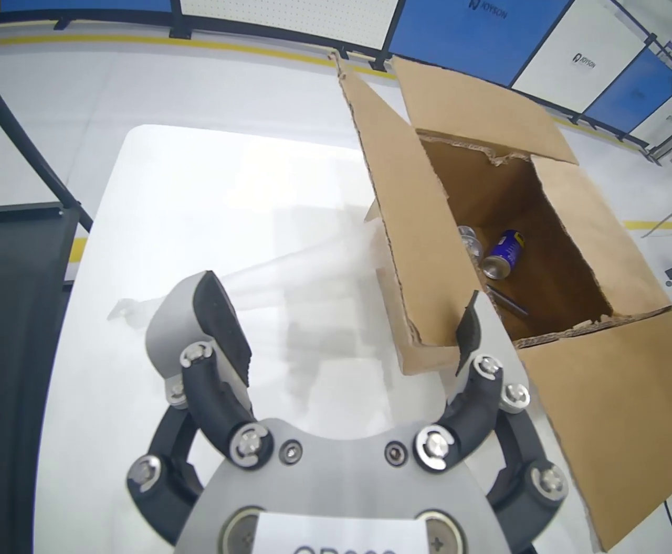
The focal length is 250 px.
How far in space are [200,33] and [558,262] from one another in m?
2.432

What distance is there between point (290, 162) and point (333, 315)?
27.3cm

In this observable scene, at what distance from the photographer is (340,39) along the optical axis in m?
1.823

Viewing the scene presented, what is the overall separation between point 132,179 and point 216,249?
0.158 m

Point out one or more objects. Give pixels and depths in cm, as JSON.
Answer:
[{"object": "blue can", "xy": [501, 255], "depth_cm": 37.8}]

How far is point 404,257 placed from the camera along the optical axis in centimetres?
14.0

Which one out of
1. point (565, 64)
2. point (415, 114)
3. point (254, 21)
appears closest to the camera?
point (415, 114)

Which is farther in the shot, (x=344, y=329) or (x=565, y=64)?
(x=565, y=64)

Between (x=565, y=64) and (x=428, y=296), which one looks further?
(x=565, y=64)

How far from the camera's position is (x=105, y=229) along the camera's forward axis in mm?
286

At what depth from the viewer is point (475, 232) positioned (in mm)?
439

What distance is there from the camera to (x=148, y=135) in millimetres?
363

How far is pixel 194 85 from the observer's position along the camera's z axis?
52.66 inches

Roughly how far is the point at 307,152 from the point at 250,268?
250mm

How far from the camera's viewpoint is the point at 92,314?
0.243m

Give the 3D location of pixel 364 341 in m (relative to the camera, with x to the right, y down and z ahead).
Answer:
(0.027, 0.080, 0.309)

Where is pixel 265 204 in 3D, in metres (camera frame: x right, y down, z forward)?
(-0.112, -0.107, 0.366)

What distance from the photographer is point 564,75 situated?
7.589 ft
